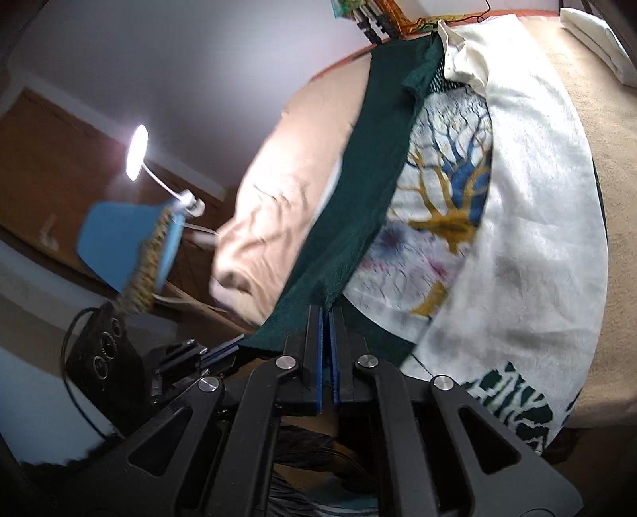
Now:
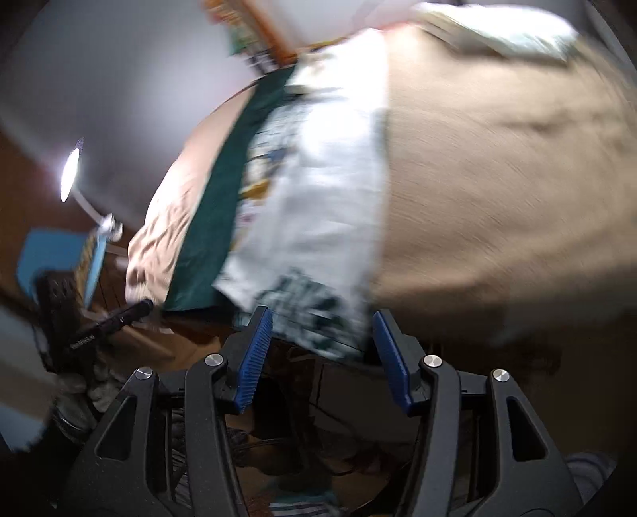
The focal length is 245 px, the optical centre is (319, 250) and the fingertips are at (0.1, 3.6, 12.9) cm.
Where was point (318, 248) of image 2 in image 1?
[537, 345]
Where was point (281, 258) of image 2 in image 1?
[491, 345]
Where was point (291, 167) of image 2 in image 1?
[500, 210]
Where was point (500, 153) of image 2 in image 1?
out of view
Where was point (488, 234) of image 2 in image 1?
out of view
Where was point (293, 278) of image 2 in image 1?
[508, 378]
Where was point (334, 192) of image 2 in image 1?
[560, 271]
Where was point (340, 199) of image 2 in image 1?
[567, 284]
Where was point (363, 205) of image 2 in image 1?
[589, 304]
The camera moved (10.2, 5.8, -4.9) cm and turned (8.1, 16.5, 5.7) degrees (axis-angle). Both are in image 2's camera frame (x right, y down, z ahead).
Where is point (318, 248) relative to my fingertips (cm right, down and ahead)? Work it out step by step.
Same point in image 1: (537, 345)
Lens distortion: too large to triangulate
Estimated depth ≈ 15.4 cm
Right of the camera = (x − centre x) × depth / focal length = (318 − 319) × 15.4 / 245 = -0.1 cm
Down from the camera = (y − centre y) × depth / focal length = (248 − 250) × 15.4 / 245 = -0.1 cm
Offset = (right, down, depth) − fingertips = (-0.1, -0.1, 15.4) − (0.1, 3.6, 12.9) = (-0.2, -3.7, 2.5) cm
Would closing now pinch that exact spot? no
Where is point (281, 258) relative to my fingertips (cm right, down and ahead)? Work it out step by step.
Same point in image 1: (491, 345)
Lens distortion: too large to triangulate
Estimated depth ≈ 16.8 cm
Right of the camera = (x − centre x) × depth / focal length = (281 − 319) × 16.8 / 245 = -2.6 cm
Down from the camera = (y − centre y) × depth / focal length = (258 − 250) × 16.8 / 245 = 0.5 cm
Offset = (right, down, depth) − fingertips = (-2.6, 0.5, 16.8) − (0.1, 3.6, 12.9) = (-2.7, -3.1, 3.9) cm
Would closing now pinch that exact spot? no
